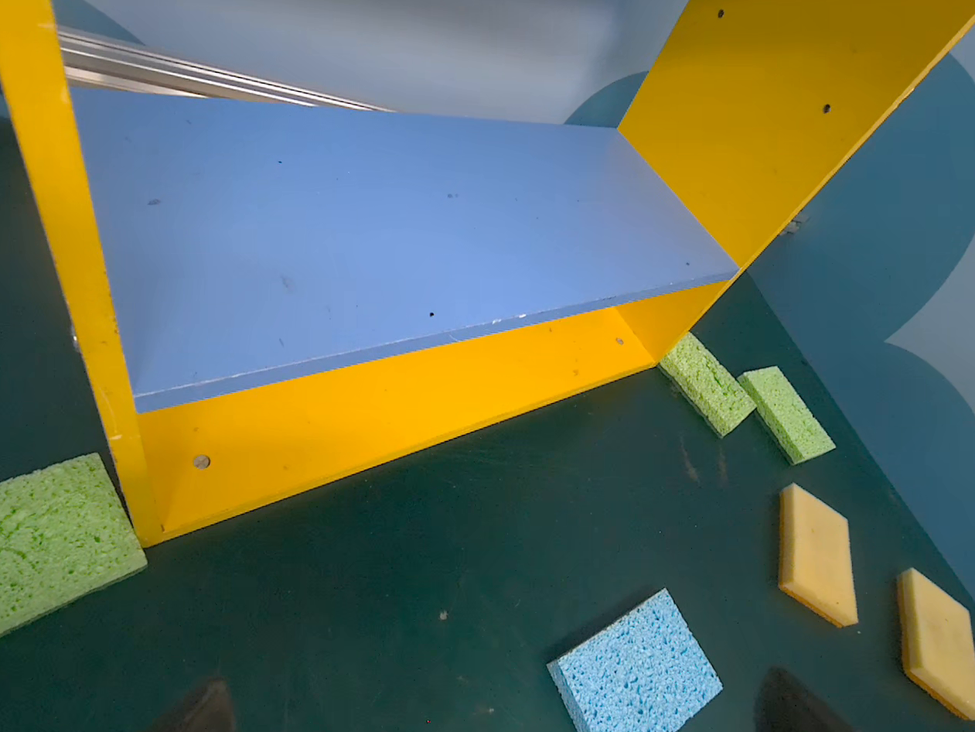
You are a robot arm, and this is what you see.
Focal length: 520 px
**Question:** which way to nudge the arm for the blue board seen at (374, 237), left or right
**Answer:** left

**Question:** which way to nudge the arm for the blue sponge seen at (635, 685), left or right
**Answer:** right

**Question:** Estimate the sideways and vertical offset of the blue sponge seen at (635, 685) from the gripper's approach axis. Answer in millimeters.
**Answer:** 102 to the right / 244 down

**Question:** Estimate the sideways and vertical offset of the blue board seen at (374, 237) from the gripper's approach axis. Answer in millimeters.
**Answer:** 66 to the left / 25 up

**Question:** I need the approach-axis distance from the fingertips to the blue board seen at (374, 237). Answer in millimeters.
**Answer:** 254

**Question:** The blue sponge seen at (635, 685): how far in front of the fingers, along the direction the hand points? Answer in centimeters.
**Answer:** 17.5

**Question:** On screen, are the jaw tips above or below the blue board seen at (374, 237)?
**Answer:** below

